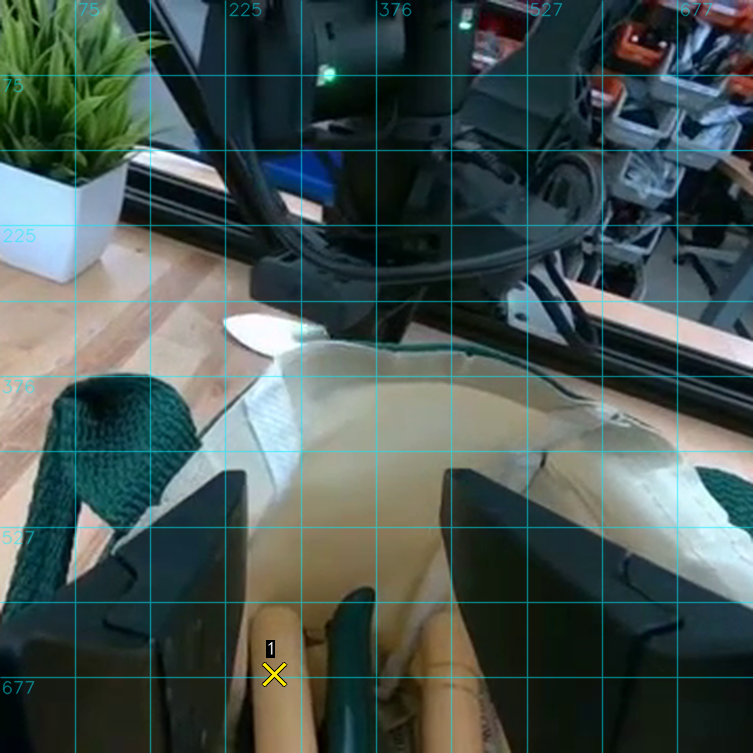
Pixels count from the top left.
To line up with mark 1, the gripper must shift left.
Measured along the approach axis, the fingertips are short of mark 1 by 6 centimetres.
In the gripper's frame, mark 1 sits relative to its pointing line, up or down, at 9 centimetres down.
